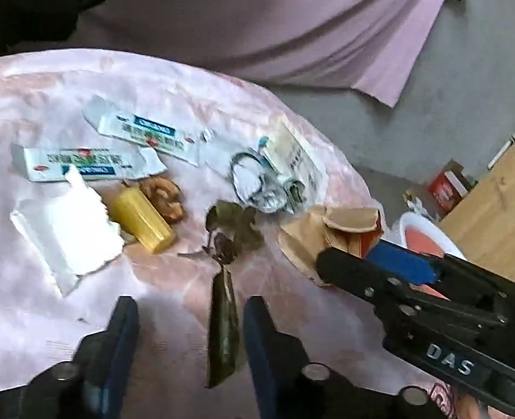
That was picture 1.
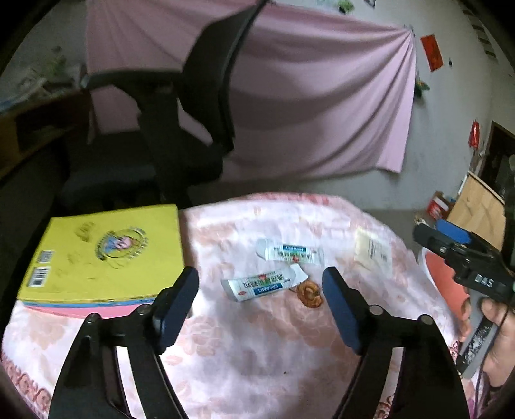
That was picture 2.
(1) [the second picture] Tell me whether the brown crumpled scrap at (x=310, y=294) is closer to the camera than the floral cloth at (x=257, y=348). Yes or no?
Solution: No
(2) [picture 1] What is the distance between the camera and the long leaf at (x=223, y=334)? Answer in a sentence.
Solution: The camera is separated from the long leaf at (x=223, y=334) by 0.114 m.
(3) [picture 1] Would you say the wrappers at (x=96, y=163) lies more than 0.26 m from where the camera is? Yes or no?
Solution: No
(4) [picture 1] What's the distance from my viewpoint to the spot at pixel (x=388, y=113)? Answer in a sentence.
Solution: Looking through the camera, the spot at pixel (x=388, y=113) is about 1.563 m away.
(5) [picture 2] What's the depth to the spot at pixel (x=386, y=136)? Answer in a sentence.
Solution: Measured from the camera, the spot at pixel (x=386, y=136) is 1.031 m away.
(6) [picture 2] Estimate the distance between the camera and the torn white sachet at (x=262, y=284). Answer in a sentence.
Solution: The estimated depth of the torn white sachet at (x=262, y=284) from the camera is 0.167 m.
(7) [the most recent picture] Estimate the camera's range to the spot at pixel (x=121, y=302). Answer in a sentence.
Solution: The spot at pixel (x=121, y=302) has a depth from the camera of 0.120 m.
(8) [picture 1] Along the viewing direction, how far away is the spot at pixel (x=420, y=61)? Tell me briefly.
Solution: The depth of the spot at pixel (x=420, y=61) is 1.378 m.
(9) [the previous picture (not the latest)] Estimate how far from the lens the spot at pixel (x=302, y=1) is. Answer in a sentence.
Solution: Looking through the camera, the spot at pixel (x=302, y=1) is about 0.934 m away.
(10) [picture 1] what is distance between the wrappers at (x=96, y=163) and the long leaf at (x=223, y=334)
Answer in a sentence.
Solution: The vector from the wrappers at (x=96, y=163) to the long leaf at (x=223, y=334) has a length of 0.104 m.
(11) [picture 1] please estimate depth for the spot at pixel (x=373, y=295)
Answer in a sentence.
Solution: The spot at pixel (x=373, y=295) has a depth from the camera of 0.152 m.
